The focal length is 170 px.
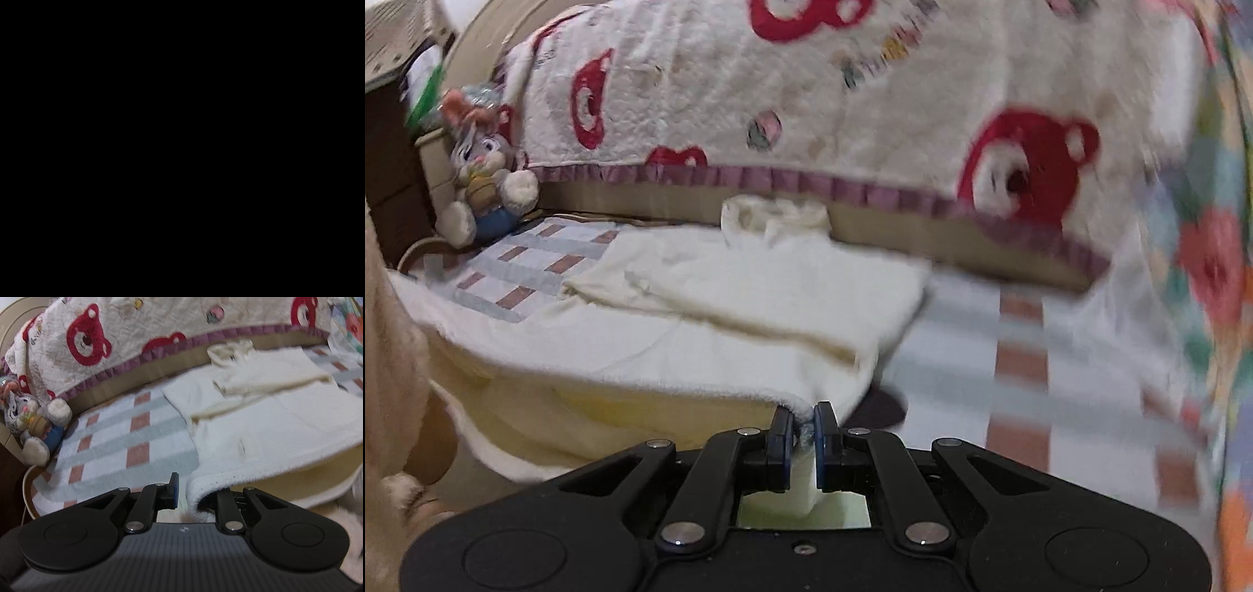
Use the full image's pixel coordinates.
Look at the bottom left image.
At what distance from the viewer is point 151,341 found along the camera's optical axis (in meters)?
0.548

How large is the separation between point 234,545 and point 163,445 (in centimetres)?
38.8

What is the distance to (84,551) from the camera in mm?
41

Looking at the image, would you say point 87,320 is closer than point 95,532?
No

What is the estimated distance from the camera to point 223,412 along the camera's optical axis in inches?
16.79

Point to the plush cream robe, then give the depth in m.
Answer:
(261, 424), 0.362 m

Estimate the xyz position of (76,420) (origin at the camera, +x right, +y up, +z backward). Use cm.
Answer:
(-52.1, 8.6, -71.1)

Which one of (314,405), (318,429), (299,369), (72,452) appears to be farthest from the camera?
(72,452)

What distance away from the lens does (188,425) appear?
0.439 m

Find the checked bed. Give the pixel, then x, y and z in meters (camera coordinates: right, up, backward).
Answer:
(127, 442), at (-0.165, -0.012, -0.484)

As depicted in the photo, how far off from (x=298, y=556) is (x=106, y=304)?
0.718 m

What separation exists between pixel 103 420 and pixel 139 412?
0.170m

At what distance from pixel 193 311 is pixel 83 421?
646 mm

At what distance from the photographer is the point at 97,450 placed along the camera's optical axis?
0.507 meters

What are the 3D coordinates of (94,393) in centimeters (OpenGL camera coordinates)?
(-41.5, 21.1, -69.3)

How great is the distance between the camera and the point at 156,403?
570 mm

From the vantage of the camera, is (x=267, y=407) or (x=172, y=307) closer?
(x=267, y=407)

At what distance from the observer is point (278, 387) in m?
0.408

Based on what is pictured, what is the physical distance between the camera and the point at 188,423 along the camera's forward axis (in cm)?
44.1
